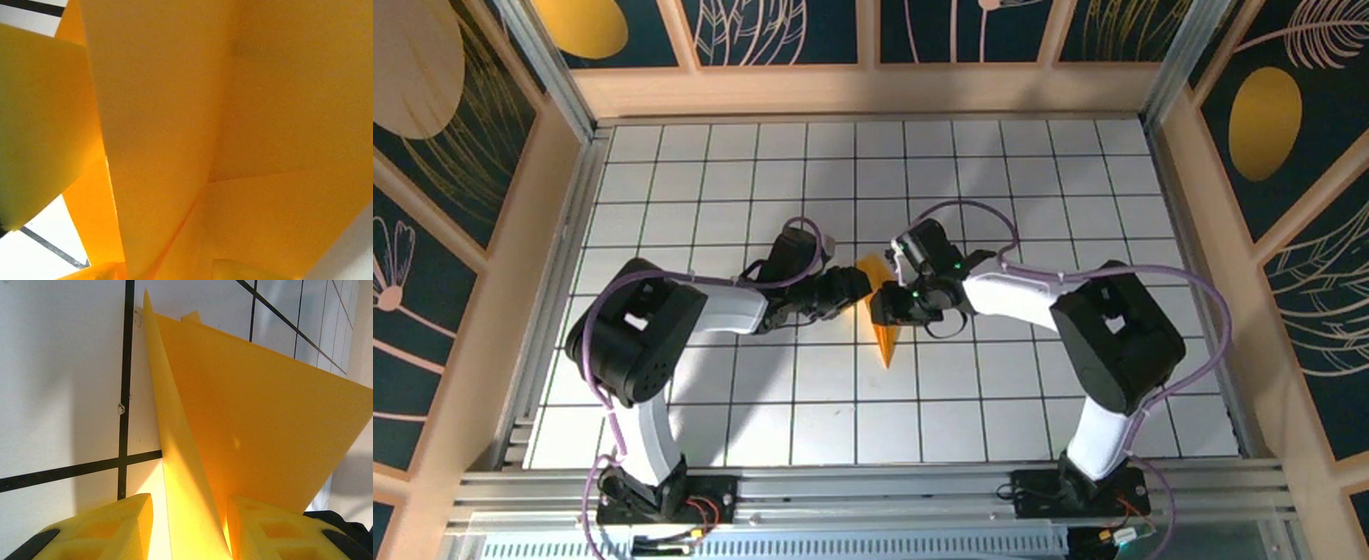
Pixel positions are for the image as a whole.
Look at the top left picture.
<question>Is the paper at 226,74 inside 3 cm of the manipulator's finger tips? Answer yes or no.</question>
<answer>No.</answer>
